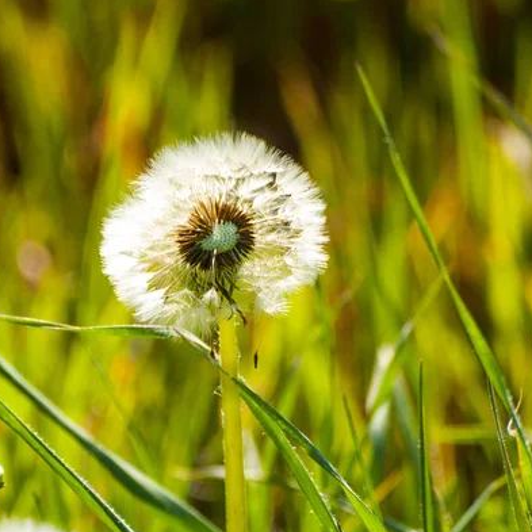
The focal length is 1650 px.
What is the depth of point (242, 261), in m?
0.297
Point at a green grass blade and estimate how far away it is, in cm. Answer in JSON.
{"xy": [459, 302], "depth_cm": 32.1}
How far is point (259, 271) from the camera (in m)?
0.304
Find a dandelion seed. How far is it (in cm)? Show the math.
Position in the image: (215, 234)
Edge pixels: (107, 272), (318, 196)
Apparent span = sqrt((318 - 107)**2 + (272 - 196)**2) = 224 px
True span ~ 4.2 cm
Distance = focal length * true span / apparent span = 1650 * 4.2 / 224 = 30.9 cm
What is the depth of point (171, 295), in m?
0.304
